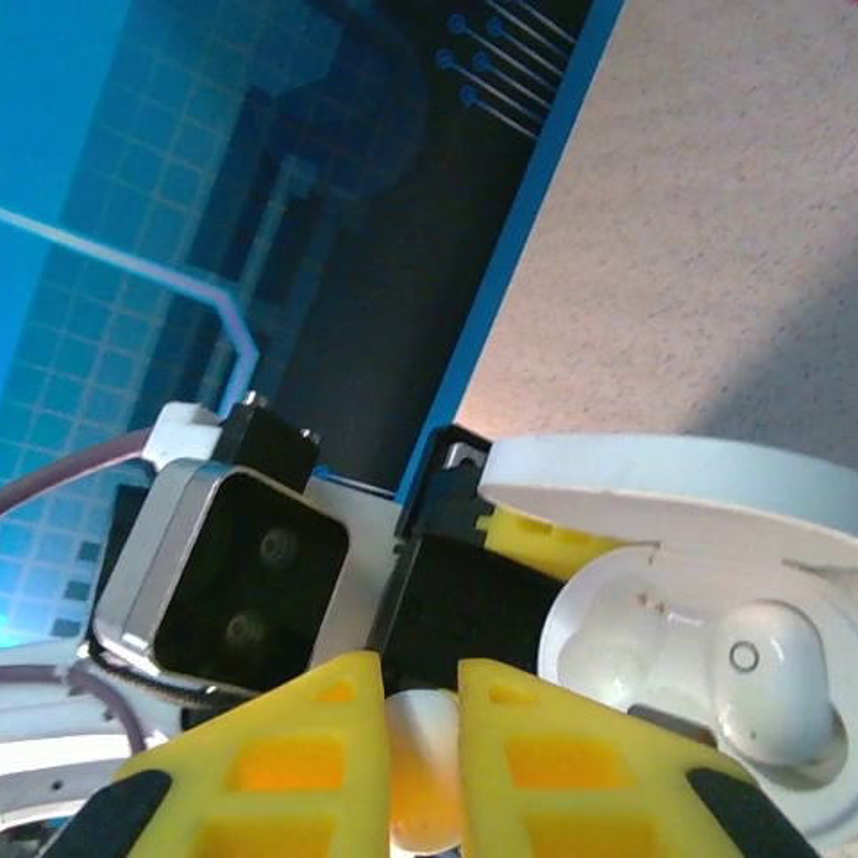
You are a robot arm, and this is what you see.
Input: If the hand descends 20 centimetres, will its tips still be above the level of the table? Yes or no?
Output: Yes
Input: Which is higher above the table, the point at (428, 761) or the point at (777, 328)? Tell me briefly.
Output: Of the point at (428, 761) and the point at (777, 328), the point at (428, 761) is higher.
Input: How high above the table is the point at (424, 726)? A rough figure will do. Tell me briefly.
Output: The point at (424, 726) is 32 centimetres above the table.
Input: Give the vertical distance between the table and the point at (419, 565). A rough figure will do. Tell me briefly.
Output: The point at (419, 565) is 28 centimetres above the table.
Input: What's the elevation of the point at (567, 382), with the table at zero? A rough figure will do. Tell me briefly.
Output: The point at (567, 382) is 0 centimetres above the table.
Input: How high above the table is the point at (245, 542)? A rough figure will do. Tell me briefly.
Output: Measured up from the table, the point at (245, 542) is at 33 centimetres.
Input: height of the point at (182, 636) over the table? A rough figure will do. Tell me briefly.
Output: Measured up from the table, the point at (182, 636) is at 33 centimetres.
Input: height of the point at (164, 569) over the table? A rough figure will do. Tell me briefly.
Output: Measured up from the table, the point at (164, 569) is at 34 centimetres.
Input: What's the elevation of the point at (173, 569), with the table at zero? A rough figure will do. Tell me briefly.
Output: Measured up from the table, the point at (173, 569) is at 34 centimetres.
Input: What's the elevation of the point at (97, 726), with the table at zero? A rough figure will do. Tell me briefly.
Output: Relative to the table, the height of the point at (97, 726) is 31 centimetres.
